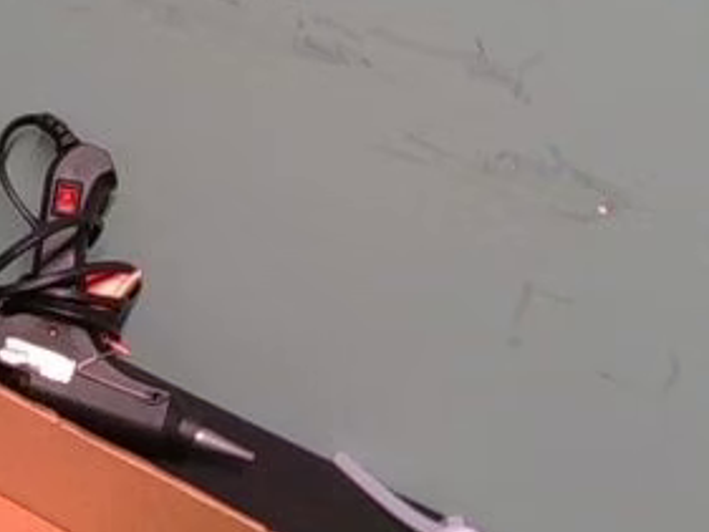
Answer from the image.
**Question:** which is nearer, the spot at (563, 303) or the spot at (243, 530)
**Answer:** spot at (243, 530)

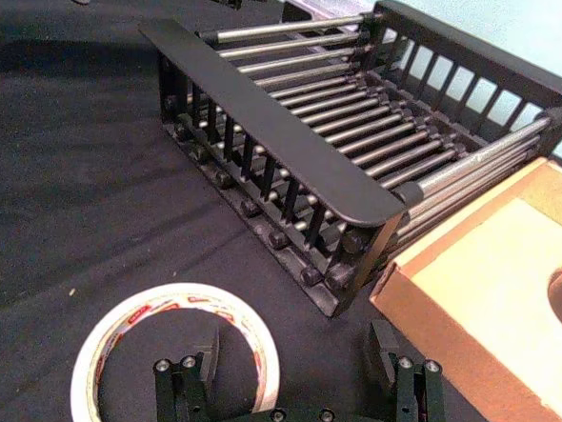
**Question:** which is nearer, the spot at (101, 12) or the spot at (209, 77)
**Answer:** spot at (209, 77)

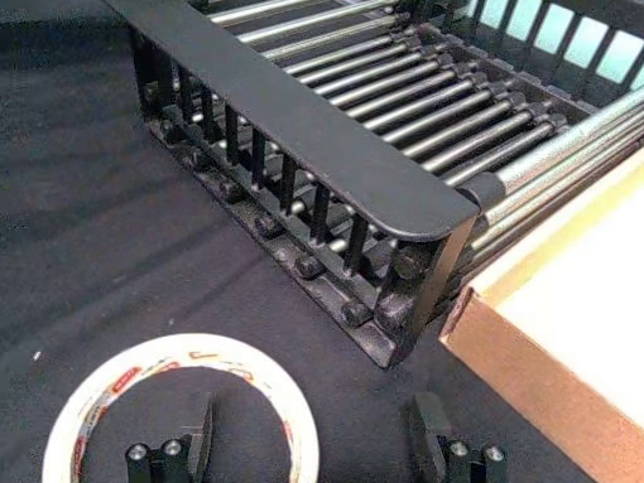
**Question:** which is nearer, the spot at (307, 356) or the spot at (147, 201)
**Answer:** spot at (307, 356)

